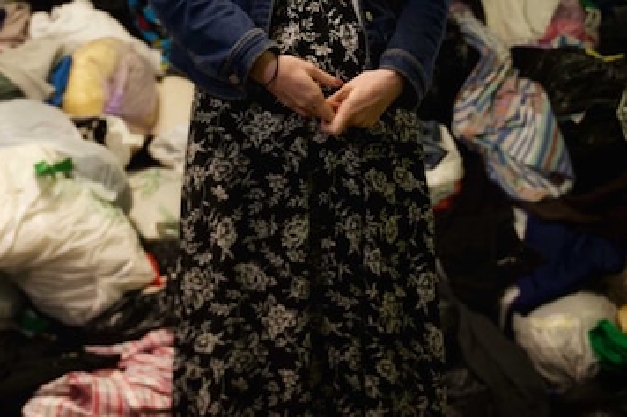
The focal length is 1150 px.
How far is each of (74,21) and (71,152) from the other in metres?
0.76

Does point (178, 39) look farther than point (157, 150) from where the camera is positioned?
No

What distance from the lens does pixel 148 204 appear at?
2.93 m

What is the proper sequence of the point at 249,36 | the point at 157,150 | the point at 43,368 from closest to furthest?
the point at 249,36 < the point at 43,368 < the point at 157,150

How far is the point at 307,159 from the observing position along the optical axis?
183 cm

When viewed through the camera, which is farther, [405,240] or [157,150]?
[157,150]

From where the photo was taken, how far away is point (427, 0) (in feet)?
6.16

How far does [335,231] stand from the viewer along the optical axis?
73.0 inches

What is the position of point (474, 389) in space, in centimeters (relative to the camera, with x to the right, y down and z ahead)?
(40, 45, 305)

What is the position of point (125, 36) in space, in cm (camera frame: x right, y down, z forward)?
(-56, -52, 342)

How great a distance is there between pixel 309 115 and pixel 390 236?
0.25 meters

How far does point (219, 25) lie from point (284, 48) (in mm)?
137

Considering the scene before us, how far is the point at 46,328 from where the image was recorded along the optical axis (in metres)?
2.71

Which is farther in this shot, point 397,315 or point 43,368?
point 43,368

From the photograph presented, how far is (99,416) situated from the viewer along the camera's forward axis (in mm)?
2375

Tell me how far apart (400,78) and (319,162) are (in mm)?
184

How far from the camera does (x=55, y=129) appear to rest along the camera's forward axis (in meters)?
2.89

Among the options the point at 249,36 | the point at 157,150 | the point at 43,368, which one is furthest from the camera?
the point at 157,150

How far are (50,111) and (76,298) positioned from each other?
0.58 metres

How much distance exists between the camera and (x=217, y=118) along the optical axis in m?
1.82

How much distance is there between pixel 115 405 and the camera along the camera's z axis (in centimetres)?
240

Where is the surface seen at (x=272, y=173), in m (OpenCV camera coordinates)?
(-0.07, -0.06, 1.82)

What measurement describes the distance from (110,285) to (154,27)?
1250mm
